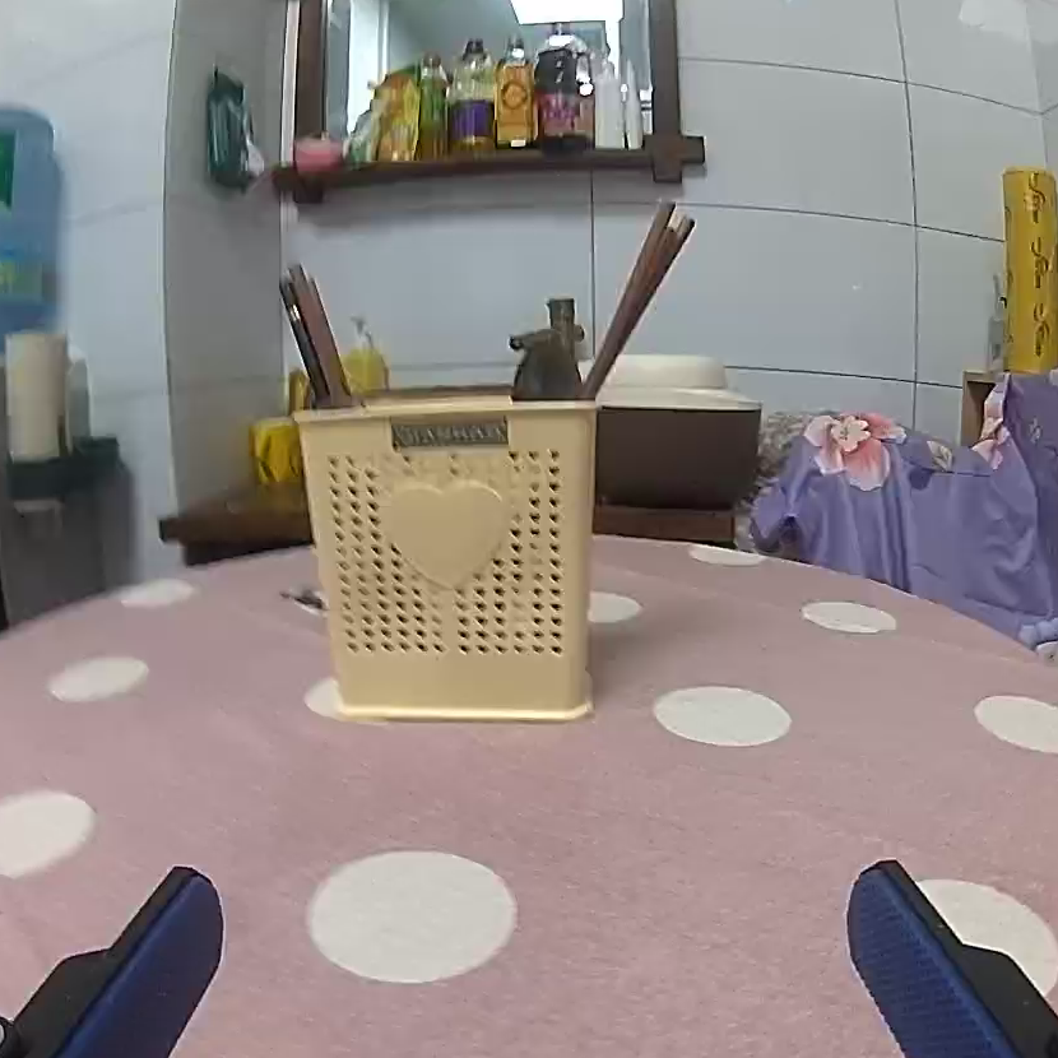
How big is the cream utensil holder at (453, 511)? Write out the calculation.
Physical size ≈ 15.6 cm
Edge pixels: (440, 717), (446, 398)
Size in the image = √((446 - 440)² + (717 - 398)²) = 319 px
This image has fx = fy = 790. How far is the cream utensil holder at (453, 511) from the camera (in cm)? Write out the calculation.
Depth = focal length × physical size / size in the image = 790 × 15.6 / 319 = 38.6 cm
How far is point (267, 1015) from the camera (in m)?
0.202
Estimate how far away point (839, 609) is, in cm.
54.5
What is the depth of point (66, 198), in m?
0.922
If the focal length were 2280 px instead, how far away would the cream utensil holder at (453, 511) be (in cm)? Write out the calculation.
Depth = focal length × physical size / size in the image = 2280 × 15.6 / 319 = 111.5 cm
